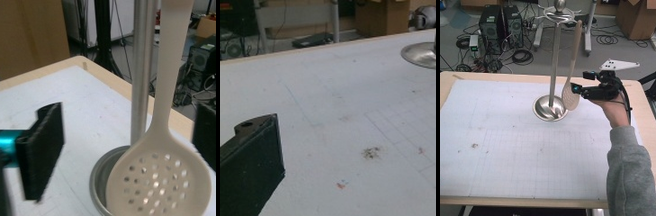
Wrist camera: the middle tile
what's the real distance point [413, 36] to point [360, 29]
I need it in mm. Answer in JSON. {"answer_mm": 2200}
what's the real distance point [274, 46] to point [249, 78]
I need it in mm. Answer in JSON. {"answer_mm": 2115}
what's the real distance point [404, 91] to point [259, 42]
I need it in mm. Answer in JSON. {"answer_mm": 2420}
